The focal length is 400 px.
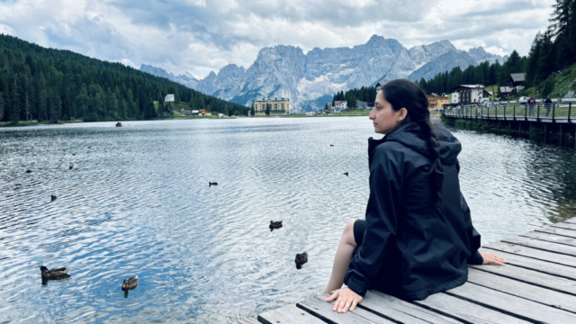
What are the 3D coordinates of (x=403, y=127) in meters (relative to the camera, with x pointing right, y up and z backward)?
(1.28, 0.38, -4.44)

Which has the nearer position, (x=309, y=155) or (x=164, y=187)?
(x=164, y=187)

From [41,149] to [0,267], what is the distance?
165 ft

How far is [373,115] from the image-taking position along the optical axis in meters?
4.81

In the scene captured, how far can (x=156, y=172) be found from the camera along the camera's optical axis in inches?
1337

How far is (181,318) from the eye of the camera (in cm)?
949

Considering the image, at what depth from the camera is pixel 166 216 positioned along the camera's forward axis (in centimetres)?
1897

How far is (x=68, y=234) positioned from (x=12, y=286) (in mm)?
5049

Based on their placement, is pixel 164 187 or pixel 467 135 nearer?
pixel 164 187

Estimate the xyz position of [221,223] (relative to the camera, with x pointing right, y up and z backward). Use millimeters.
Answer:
(-2868, -2673, -17344)

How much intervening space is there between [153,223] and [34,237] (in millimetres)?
4518

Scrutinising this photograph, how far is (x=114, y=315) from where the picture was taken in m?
9.69

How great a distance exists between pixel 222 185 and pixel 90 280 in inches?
601

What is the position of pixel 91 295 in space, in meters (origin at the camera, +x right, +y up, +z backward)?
(-5.30, -3.60, -10.77)

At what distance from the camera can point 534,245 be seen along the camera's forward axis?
272 inches

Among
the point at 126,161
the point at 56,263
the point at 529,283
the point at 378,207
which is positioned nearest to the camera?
the point at 378,207

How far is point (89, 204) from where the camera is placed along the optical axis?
21.7 m

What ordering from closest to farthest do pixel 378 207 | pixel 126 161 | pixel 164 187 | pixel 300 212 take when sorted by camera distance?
1. pixel 378 207
2. pixel 300 212
3. pixel 164 187
4. pixel 126 161

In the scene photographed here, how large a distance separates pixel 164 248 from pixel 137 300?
13.1 ft

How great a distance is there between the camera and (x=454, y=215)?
15.1 ft

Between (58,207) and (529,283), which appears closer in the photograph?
(529,283)

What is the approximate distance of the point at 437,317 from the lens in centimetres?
415

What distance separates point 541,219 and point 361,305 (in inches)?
584
